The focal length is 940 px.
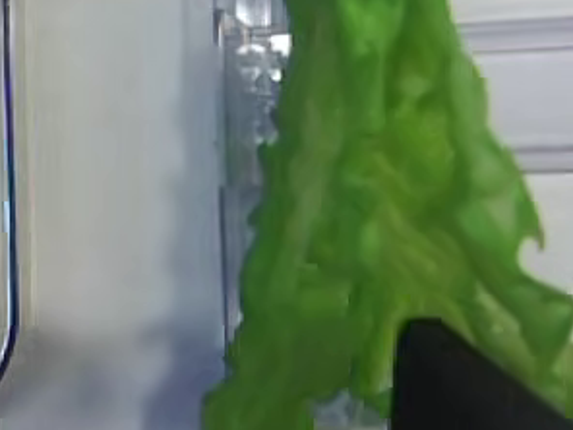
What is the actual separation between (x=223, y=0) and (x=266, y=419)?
0.116 metres

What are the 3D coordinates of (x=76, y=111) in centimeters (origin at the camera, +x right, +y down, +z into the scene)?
(-5.4, -2.7, 23.9)

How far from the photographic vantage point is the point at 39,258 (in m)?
0.242

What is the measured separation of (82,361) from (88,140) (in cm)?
5.7

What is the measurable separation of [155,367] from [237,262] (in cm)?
3.4

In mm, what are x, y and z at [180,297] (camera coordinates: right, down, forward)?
(-27, 21, 237)

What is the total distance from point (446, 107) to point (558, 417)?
43 millimetres

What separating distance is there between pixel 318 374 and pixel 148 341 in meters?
0.100

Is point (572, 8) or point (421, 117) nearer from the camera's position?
point (421, 117)

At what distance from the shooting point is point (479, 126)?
0.398 feet

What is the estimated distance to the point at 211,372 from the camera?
0.776 feet

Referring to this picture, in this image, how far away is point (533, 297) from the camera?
12.3cm

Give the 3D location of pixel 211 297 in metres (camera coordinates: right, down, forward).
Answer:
(-0.019, 0.021, 0.236)

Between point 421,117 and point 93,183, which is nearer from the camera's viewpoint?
point 421,117

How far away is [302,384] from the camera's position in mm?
150

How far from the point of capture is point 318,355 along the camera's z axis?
147 millimetres

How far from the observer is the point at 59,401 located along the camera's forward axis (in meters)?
0.242

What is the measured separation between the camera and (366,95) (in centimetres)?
12.6

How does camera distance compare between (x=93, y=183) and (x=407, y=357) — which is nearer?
(x=407, y=357)

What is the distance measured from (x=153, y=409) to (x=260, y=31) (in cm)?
9.8

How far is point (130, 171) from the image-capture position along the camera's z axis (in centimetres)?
23.8
